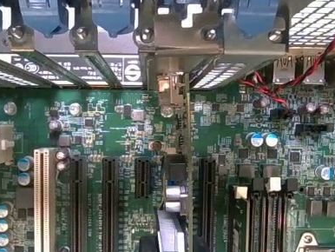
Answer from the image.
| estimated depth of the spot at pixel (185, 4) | 0.106 m |
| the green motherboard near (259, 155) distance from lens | 0.222 m |
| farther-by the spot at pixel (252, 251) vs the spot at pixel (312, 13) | 0.090 m |
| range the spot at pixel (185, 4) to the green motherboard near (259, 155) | 0.140 m |
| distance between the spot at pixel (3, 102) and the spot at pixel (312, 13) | 0.181 m |
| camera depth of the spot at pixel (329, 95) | 0.223 m |
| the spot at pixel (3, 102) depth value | 0.213 m |
